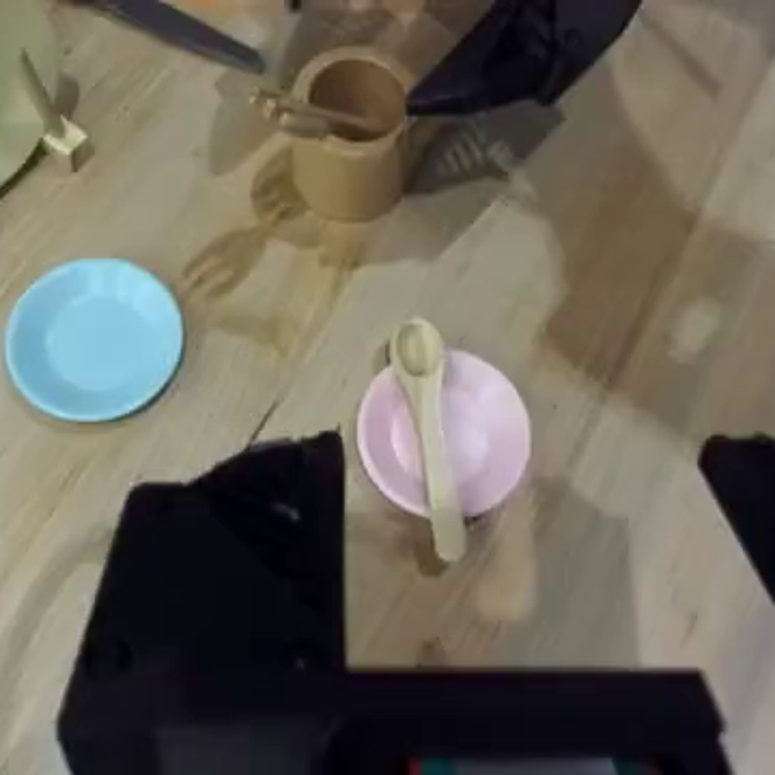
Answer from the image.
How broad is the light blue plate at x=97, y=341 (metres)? Best guess: 0.08 metres.
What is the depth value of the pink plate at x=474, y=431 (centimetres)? Somewhere near 36 centimetres.
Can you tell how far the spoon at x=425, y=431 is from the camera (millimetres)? I'd say 352 millimetres.
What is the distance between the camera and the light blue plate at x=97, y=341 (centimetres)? Roughly 36 centimetres from the viewpoint.
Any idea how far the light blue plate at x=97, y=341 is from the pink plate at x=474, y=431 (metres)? Around 0.18 metres, point to point.
